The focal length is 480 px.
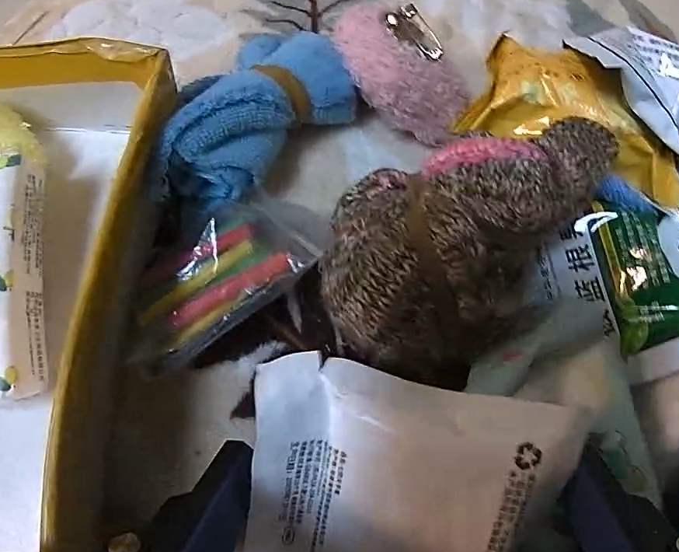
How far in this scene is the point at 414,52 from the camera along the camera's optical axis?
13.5 cm

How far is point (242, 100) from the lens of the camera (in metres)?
0.129

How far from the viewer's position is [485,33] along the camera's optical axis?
0.593 feet

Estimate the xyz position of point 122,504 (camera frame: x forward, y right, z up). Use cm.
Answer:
(11.6, -6.4, -6.2)

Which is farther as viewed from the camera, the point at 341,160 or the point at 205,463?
the point at 341,160

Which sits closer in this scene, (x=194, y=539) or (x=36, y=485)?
(x=194, y=539)

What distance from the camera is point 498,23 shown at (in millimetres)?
184

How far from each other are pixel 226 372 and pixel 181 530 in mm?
60

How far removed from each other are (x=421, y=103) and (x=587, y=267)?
0.070m

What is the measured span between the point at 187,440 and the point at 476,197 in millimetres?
100

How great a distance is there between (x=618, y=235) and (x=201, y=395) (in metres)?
0.132

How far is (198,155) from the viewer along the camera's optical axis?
5.00 inches

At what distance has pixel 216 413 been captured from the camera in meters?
0.128

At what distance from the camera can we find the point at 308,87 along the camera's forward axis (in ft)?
0.462

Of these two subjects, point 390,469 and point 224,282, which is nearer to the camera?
point 390,469

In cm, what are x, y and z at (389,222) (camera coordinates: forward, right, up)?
(11.0, 1.1, 1.2)

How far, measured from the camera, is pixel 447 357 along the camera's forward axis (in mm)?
108
